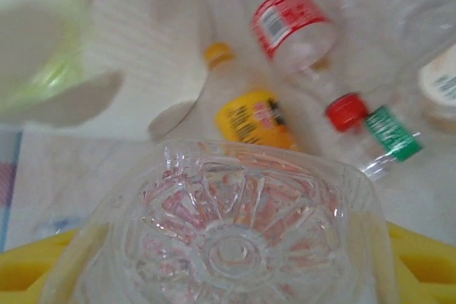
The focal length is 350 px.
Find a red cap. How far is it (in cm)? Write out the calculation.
Pixel: (349, 110)
Edge pixels: (330, 122), (363, 101)
Size in the image = sqrt((363 - 330)^2 + (122 - 101)^2) = 39 px
Actual size ≈ 2.8 cm
Depth = focal length * actual size / size in the image = 350 * 2.8 / 39 = 25.1 cm
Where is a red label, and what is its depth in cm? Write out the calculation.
Pixel: (289, 11)
Edge pixels: (257, 36), (312, 1)
Size in the image = sqrt((312 - 257)^2 + (36 - 1)^2) = 65 px
Actual size ≈ 5.5 cm
Depth = focal length * actual size / size in the image = 350 * 5.5 / 65 = 29.6 cm
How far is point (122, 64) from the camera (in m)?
0.32
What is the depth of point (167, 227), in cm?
7.9
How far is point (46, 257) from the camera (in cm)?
7.1
